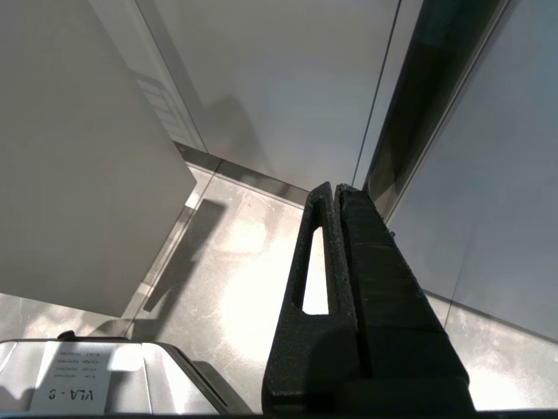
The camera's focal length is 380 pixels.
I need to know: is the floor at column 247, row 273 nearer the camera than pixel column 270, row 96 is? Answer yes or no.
No

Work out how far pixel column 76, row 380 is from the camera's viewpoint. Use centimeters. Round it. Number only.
55

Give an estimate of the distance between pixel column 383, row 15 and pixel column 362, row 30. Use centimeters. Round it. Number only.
3

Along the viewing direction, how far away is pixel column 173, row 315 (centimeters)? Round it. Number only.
83

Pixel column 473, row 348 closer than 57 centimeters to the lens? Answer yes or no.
No

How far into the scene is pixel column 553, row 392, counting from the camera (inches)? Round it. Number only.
29

